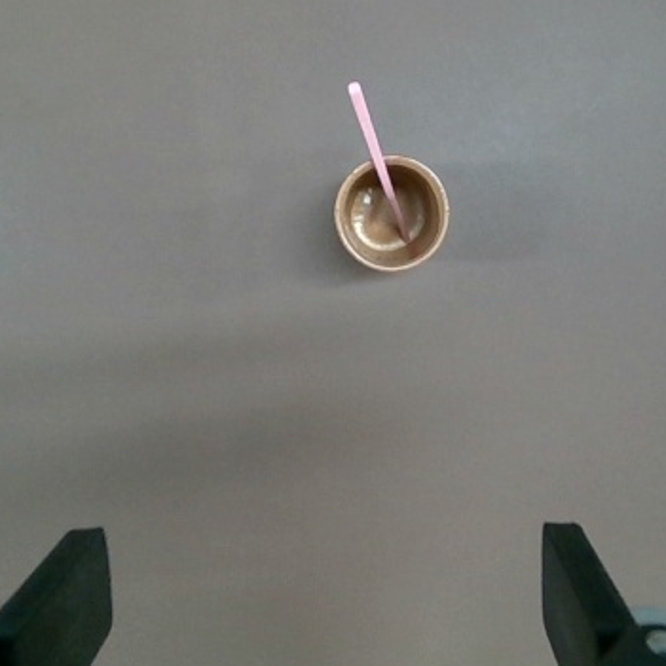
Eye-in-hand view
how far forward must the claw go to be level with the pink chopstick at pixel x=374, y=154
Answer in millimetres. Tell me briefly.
The pink chopstick at pixel x=374, y=154 is 361 millimetres ahead.
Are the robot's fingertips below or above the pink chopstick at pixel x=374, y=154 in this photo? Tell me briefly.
In the photo, the robot's fingertips are below the pink chopstick at pixel x=374, y=154.
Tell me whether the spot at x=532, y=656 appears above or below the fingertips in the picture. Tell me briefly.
The spot at x=532, y=656 appears below the fingertips in the picture.
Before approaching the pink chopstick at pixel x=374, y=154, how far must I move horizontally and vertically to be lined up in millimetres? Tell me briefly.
I'd say 14 millimetres right and 99 millimetres up.
